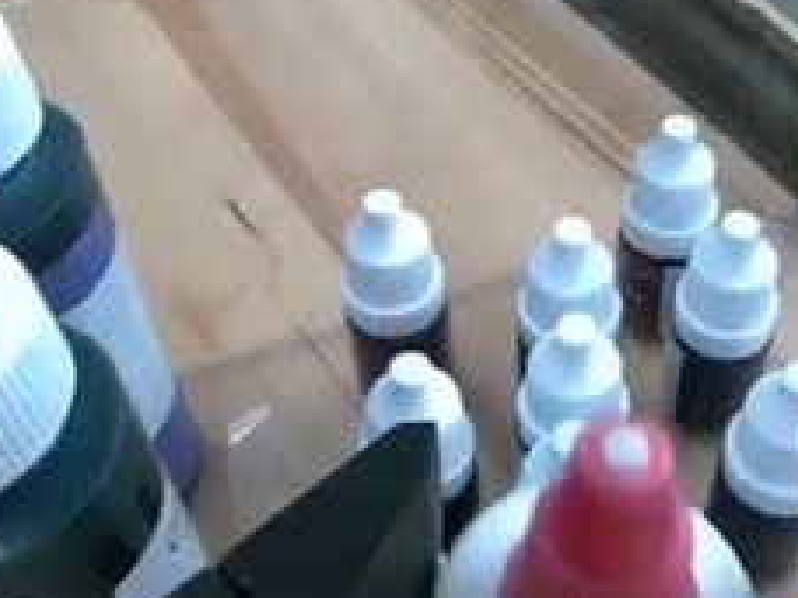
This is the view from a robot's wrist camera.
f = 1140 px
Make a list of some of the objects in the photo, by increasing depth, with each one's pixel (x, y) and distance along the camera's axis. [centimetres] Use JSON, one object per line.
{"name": "small white-capped dropper bottle", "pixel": [575, 372], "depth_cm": 17.1}
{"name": "small white-capped dropper bottle", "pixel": [572, 271], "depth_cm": 18.7}
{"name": "small white-capped dropper bottle", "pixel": [726, 312], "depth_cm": 18.9}
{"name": "purple ink bottle", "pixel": [393, 288], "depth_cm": 19.1}
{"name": "purple ink bottle", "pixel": [673, 201], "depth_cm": 20.1}

